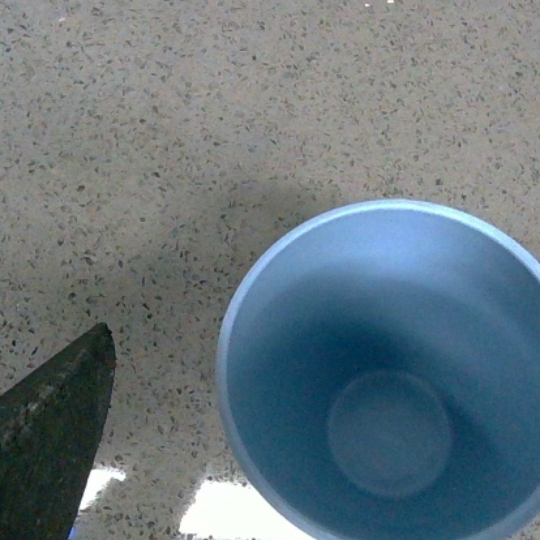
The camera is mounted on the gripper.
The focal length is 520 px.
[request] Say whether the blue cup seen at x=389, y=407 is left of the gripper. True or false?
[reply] False
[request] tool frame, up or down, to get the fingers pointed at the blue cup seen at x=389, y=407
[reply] Down
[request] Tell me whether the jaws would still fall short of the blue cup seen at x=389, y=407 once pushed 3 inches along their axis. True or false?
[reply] False
